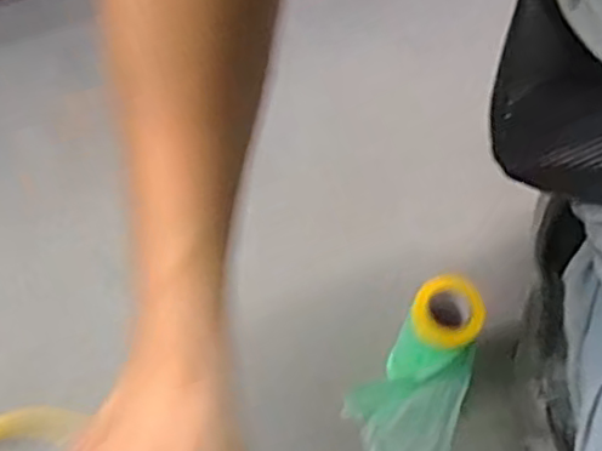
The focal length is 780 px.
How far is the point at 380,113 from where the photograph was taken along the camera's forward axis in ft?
2.594

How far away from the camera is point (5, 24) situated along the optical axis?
0.936 metres

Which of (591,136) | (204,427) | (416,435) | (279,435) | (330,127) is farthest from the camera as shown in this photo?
(330,127)

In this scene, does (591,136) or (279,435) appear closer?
(591,136)

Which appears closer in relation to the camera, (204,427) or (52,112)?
(204,427)

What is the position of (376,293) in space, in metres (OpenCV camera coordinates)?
(0.076, 0.069, 0.779)

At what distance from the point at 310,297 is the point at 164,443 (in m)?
0.440

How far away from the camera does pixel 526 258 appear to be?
0.772 m

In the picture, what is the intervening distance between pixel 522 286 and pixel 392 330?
5.28 inches

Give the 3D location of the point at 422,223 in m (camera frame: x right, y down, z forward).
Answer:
(0.125, -0.002, 0.797)

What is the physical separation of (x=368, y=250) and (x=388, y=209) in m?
0.048

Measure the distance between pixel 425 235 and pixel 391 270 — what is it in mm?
51

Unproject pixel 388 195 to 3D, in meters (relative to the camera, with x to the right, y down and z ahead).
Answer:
(0.090, -0.030, 0.796)

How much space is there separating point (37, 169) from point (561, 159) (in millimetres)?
573

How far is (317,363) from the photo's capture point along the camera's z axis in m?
0.745

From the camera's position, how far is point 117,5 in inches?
12.34

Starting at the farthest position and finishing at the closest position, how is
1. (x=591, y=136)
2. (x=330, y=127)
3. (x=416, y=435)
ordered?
(x=330, y=127) > (x=416, y=435) > (x=591, y=136)

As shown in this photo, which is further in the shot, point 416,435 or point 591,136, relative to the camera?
point 416,435

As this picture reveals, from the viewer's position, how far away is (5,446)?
1.287 feet

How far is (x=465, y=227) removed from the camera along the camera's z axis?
79.8 centimetres

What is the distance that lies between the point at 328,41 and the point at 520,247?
0.280 meters

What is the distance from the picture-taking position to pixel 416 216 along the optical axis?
31.42 inches

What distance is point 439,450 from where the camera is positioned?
59.2cm
